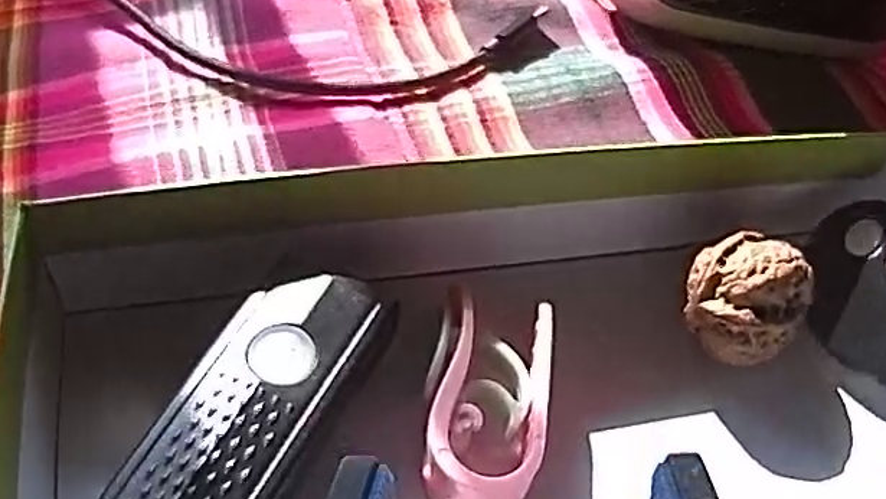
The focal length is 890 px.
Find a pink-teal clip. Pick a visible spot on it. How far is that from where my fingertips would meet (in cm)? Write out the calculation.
Where the fingertips would meet: pixel (515, 484), depth: about 13.1 cm
Pink-teal clip: pixel (490, 401), depth: about 16.7 cm
Ahead = object depth - fingertip depth = 16.7 - 13.1 = 3.6 cm
Right of the fingertips: about -0.5 cm
Down from the fingertips: about -0.7 cm
Distance = sqrt(ahead^2 + right^2 + down^2) = sqrt(3.6^2 + (-0.5)^2 + (-0.7)^2) = 3.7 cm
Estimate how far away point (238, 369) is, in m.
0.153
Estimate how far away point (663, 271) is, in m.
0.210
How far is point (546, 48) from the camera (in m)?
0.261
